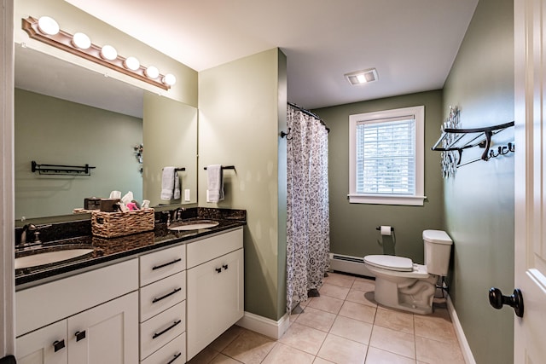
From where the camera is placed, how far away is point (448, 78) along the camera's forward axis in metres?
2.35

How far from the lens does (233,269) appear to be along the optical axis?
1914 mm

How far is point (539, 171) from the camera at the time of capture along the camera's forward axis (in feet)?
1.84

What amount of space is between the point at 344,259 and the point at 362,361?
1.64 m

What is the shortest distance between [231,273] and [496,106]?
1940 mm

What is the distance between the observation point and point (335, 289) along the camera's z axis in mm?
2801

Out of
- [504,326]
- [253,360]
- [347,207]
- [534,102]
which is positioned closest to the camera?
[534,102]

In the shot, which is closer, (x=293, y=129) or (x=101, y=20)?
(x=101, y=20)

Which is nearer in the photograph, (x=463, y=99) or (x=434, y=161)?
(x=463, y=99)

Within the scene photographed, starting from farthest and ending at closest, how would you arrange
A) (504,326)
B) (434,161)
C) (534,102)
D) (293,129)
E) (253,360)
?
(434,161)
(293,129)
(253,360)
(504,326)
(534,102)

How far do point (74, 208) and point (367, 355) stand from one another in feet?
7.37

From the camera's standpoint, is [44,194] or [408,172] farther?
[408,172]

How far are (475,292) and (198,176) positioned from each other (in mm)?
2290

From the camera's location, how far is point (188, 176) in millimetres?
2275

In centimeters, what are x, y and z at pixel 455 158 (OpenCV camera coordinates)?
(150, -20, 194)

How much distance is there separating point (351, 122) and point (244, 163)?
6.20 feet

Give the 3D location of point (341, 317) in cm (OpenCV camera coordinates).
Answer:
(64, 127, 221)

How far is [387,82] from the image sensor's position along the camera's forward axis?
2561 millimetres

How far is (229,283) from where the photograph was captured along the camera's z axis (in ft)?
6.14

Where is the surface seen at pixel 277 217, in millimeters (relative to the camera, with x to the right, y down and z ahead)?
(38, 292, 1934)

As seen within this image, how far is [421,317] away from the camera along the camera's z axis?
7.31 ft

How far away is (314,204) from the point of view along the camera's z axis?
106 inches

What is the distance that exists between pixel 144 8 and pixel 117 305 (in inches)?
67.9
